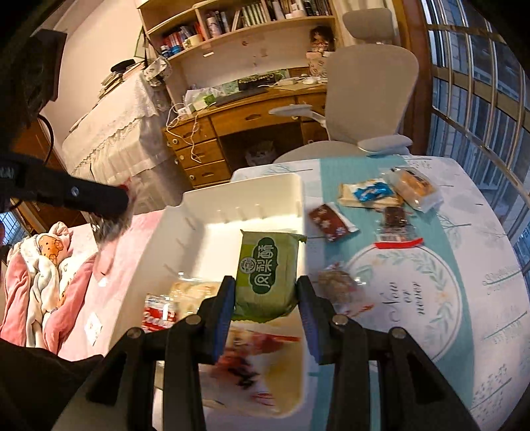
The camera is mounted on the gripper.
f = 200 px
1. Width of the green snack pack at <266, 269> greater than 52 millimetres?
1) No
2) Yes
1)
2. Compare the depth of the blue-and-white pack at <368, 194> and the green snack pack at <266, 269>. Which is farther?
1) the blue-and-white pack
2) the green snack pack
1)
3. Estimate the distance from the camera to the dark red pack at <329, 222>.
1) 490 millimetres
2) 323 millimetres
2)
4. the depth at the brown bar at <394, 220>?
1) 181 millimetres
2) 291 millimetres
2)
